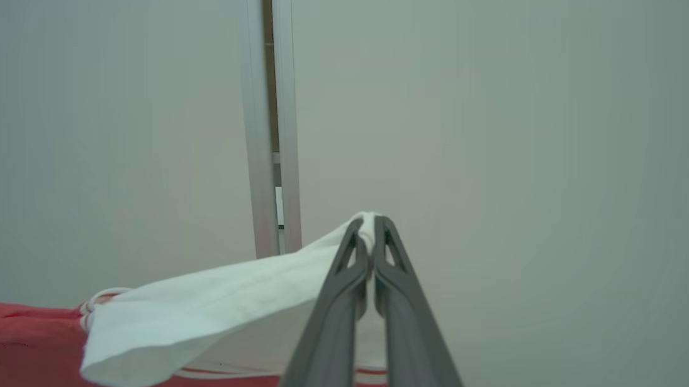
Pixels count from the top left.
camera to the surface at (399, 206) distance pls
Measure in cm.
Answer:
approximately 49.3 cm
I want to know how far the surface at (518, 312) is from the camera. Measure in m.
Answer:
approximately 0.485 m
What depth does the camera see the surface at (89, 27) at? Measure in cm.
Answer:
approximately 53.2 cm
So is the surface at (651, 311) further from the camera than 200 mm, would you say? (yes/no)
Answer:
yes
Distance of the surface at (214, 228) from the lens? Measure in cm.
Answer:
approximately 54.0 cm
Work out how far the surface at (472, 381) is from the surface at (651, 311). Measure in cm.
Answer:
approximately 31.3 cm
